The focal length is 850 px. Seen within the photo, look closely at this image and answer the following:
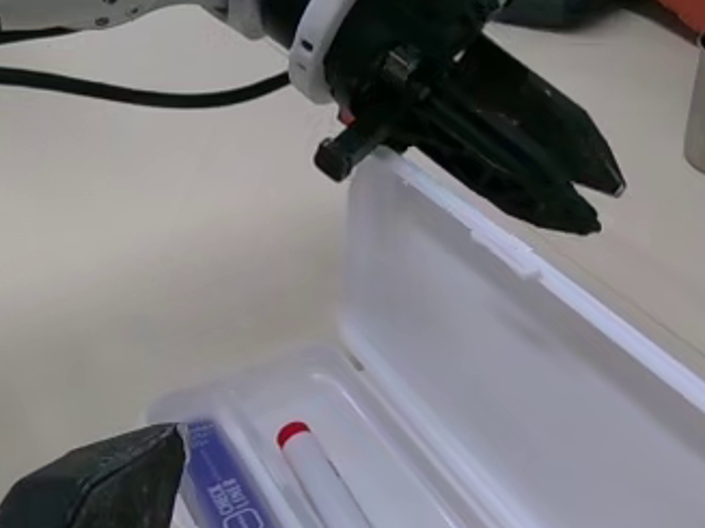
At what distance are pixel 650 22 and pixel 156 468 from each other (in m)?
0.697

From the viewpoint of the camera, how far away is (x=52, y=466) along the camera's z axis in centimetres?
8.2

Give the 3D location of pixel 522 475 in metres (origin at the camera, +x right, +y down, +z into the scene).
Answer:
(0.058, 0.072, 0.282)

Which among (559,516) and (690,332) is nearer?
(559,516)

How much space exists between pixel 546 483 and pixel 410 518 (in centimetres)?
5.7

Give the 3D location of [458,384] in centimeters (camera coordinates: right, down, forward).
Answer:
(3.8, 4.4, 30.3)

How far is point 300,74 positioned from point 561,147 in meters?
0.088

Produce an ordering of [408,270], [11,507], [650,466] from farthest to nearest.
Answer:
[408,270], [650,466], [11,507]

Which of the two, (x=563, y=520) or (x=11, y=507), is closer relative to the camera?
(x=11, y=507)

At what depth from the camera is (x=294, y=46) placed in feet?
0.909

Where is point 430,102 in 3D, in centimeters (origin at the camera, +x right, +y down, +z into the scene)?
(2.5, -5.2, 28.1)

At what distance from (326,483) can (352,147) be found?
4.88 inches

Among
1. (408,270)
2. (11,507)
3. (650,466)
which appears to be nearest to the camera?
(11,507)

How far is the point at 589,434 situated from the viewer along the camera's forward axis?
0.246 m

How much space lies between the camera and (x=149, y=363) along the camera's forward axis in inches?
14.96

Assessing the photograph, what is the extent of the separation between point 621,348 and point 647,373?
0.033 feet

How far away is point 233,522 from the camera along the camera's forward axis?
298 mm

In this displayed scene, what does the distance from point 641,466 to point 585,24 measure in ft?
1.775

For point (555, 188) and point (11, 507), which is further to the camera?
point (555, 188)

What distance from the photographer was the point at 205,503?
30.6 centimetres

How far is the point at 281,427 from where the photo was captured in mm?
343

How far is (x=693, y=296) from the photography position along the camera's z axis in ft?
1.343

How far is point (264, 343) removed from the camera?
0.388 m
